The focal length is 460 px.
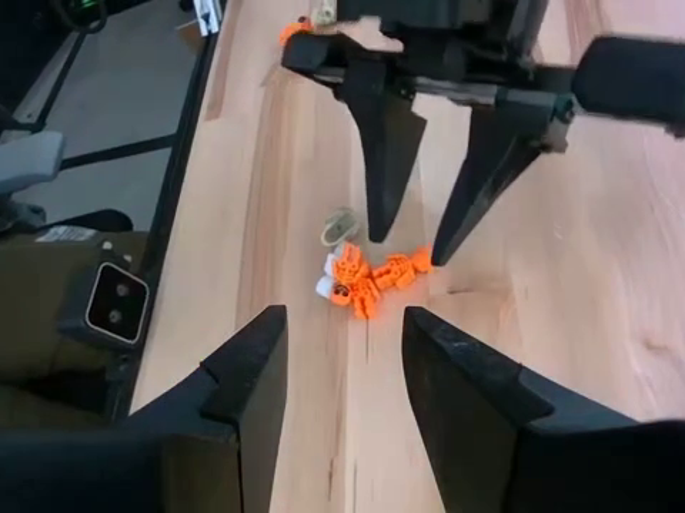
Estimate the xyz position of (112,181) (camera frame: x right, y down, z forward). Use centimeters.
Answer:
(-89.7, -29.1, 174.0)

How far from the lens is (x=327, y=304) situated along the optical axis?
0.906 ft

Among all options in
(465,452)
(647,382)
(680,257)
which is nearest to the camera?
(465,452)

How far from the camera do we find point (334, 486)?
0.744 feet

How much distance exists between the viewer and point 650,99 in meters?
0.16

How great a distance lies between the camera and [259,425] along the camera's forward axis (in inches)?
2.73

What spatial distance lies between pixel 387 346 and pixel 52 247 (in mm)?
506

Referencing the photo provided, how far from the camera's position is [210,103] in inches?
16.06

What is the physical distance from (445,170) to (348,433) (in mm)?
169

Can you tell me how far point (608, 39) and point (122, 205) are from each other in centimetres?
173.7

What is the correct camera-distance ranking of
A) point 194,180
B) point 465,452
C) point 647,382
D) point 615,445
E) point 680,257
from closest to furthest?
point 615,445, point 465,452, point 647,382, point 680,257, point 194,180

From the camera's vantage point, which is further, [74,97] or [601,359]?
[74,97]

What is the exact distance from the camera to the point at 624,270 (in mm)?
238

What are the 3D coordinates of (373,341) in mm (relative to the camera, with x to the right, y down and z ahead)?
(16, 47, 257)

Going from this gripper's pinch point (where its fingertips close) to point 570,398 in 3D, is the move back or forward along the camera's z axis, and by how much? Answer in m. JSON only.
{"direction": "back", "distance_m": 0.042}

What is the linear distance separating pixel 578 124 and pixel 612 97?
134 mm

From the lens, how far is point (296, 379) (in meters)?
0.26

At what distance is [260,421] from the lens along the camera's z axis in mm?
71

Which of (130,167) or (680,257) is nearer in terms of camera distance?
(680,257)

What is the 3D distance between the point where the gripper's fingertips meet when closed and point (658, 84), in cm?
13.2

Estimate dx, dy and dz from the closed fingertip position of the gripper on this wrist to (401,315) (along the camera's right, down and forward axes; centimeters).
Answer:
(2.9, 1.4, 15.0)

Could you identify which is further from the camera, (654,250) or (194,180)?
(194,180)

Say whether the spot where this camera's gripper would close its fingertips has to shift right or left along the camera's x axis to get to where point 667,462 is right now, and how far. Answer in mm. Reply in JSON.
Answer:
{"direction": "right", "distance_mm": 25}

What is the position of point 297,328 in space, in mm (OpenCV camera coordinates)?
(-27, 43, 274)

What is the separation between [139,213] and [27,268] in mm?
1099

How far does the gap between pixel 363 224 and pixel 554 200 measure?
110 mm

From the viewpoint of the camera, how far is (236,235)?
323 millimetres
